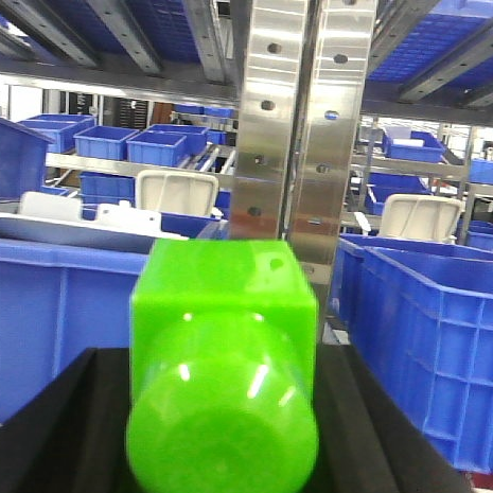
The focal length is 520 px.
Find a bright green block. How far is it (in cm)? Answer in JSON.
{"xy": [223, 435], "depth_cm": 7.6}
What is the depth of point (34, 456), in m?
0.075
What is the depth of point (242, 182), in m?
0.512
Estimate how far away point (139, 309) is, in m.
0.088
